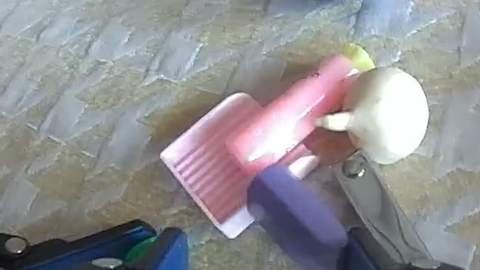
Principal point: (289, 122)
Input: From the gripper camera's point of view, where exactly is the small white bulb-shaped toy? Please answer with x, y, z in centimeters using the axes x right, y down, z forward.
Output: (3.7, -0.2, 16.8)
